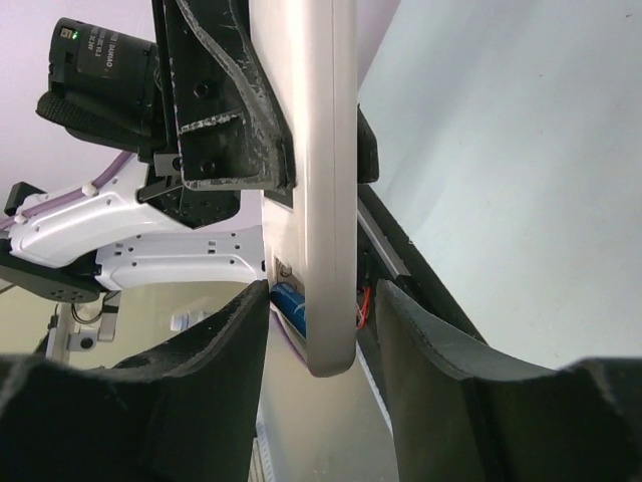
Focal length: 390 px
**Question:** In the left-right direction, how far is the blue battery from the fingers?
**Answer:** left: 12 millimeters

